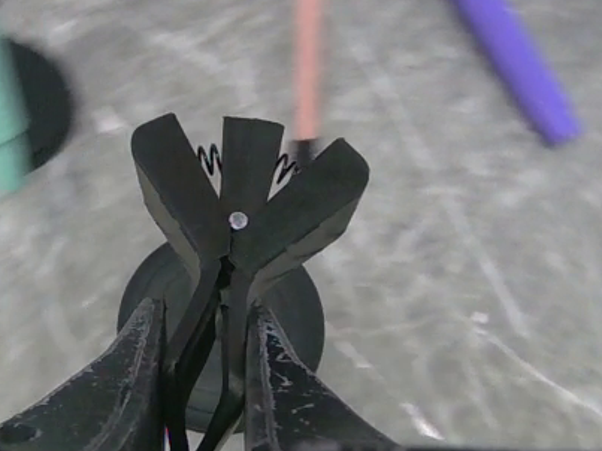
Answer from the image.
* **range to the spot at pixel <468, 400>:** 42.8 centimeters.
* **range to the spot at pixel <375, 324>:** 43.8 centimeters.
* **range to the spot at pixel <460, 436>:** 41.7 centimeters.
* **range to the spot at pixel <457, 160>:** 50.9 centimeters.
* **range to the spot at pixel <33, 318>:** 39.3 centimeters.
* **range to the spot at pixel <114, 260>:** 41.9 centimeters.
